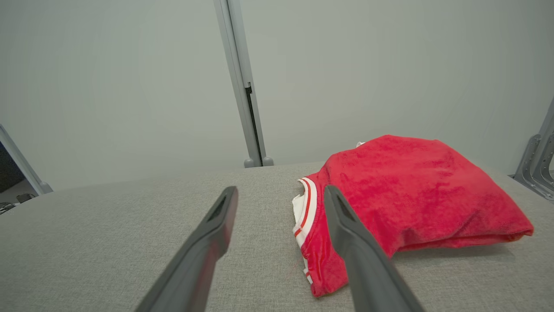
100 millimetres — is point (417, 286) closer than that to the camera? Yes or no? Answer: no
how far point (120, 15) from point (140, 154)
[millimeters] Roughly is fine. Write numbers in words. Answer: four hundred sixty-three millimetres
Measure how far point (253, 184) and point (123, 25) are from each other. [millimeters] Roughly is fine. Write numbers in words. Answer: six hundred fifty-seven millimetres
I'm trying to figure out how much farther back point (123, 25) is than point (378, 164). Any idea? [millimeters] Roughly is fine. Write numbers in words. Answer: three hundred sixty-one millimetres
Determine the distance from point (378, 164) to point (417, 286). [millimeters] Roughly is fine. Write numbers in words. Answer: one hundred thirty-three millimetres
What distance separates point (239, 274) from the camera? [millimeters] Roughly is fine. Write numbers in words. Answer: two hundred eighteen millimetres
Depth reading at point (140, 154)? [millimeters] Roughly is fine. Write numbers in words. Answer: eight hundred fourteen millimetres
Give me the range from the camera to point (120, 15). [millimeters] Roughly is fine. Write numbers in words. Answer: six hundred thirteen millimetres
